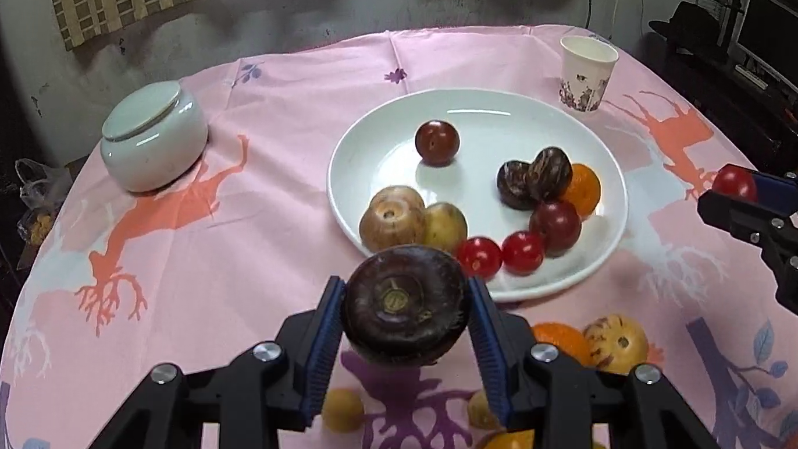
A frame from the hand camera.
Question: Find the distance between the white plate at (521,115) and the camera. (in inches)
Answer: 14.3 in.

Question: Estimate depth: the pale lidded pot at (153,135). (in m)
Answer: 0.298 m.

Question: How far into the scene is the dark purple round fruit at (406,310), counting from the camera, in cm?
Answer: 10.2 cm.

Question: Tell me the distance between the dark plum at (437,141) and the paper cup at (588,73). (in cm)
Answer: 19.9 cm.

